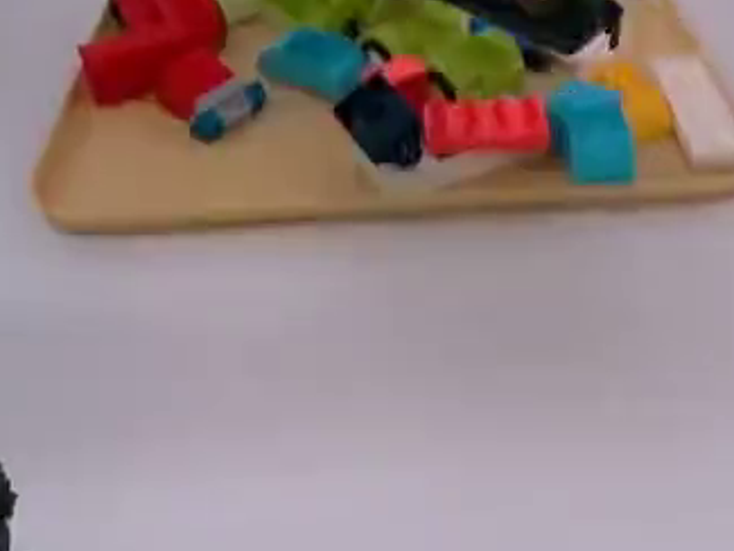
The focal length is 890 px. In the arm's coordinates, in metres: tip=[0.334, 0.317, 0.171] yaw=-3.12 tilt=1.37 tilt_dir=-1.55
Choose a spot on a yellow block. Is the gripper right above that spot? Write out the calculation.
Yellow block: at (633, 98)
Going straight down, the gripper lands: below the picture
Offset right in the picture ≈ 0.110 m
Offset up in the picture ≈ 0.362 m
Picture right, in the arm's axes = (cos(yaw), sin(yaw)) = (cos(-3.12), sin(-3.12)) = (-1.000, -0.022)
Picture up, in the arm's axes = (-sin(yaw), cos(yaw)) = (0.022, -1.000)
Move = offset right * picture right + offset up * picture up = 0.110 * (-1.000, -0.022) + 0.362 * (0.022, -1.000) = (-0.102, -0.364) m
New position = tip + move = (0.334, 0.317) + (-0.102, -0.364) = (0.232, -0.047) m
Length of the move = sqrt((-0.102)^2 + (-0.364)^2) = 0.378 m
Lined up (within 0.02 m)? 0.378 >= 0.02, so no
